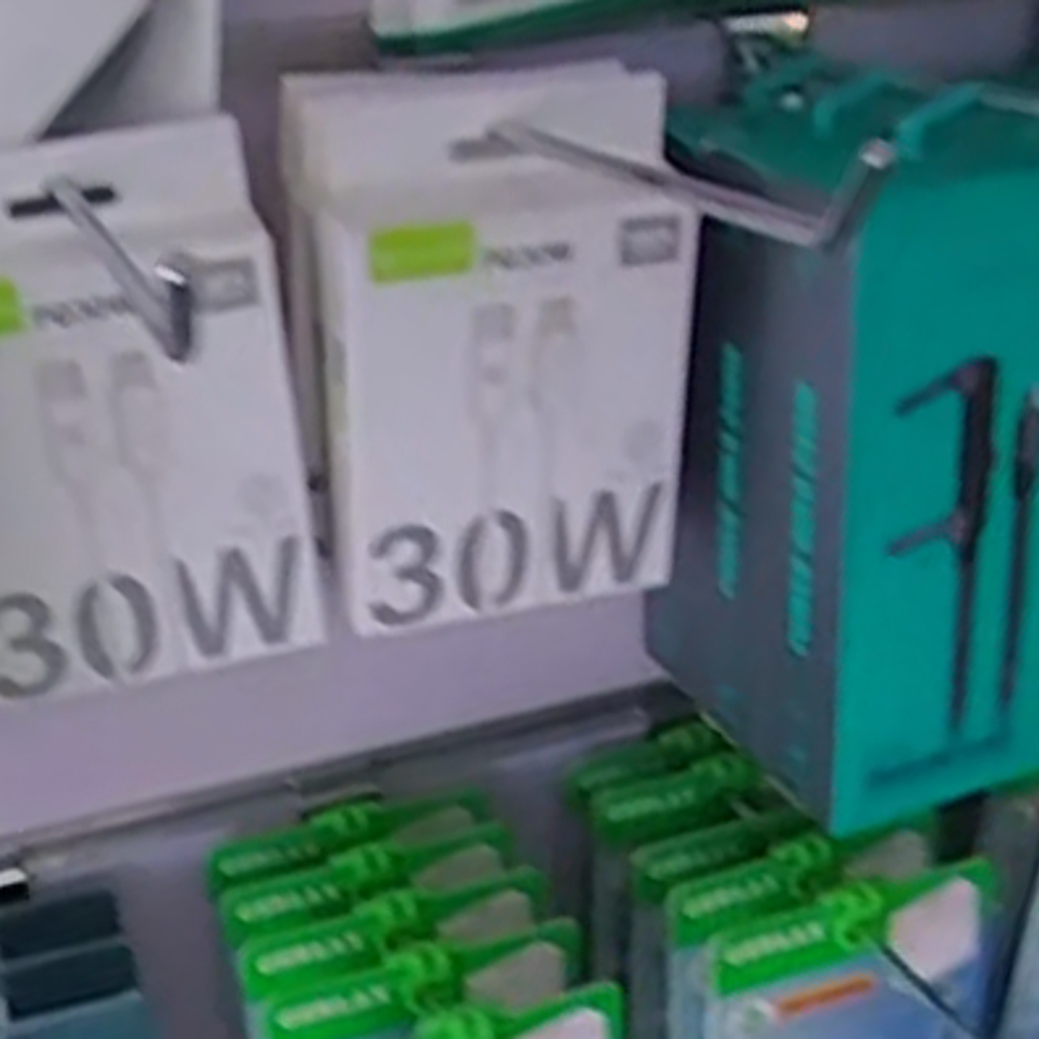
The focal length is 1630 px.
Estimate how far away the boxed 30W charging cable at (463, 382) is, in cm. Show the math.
Endpoints: (488, 73), (488, 617)
True size ≈ 12.4 cm
Size in pixels = 617 - 73 = 544 px
Depth = focal length * true size / size in pixels = 1630 * 12.4 / 544 = 37.2 cm
